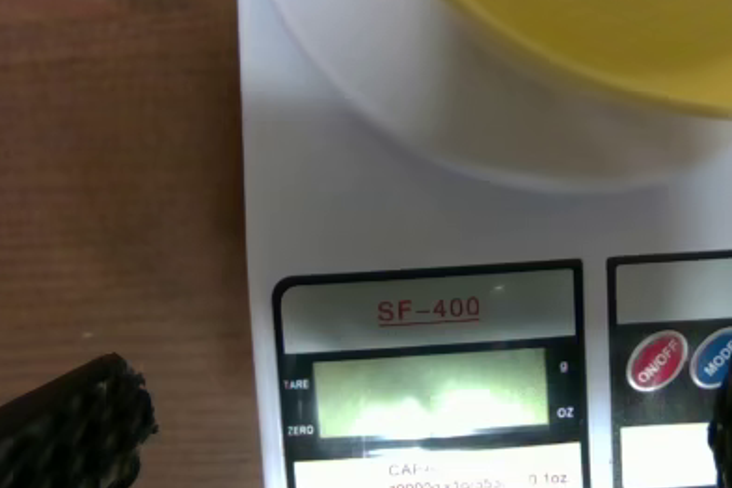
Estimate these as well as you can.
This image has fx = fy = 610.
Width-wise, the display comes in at 18 millimeters.
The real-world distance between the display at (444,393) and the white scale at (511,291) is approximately 27 millimeters.
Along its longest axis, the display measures 51 millimeters.
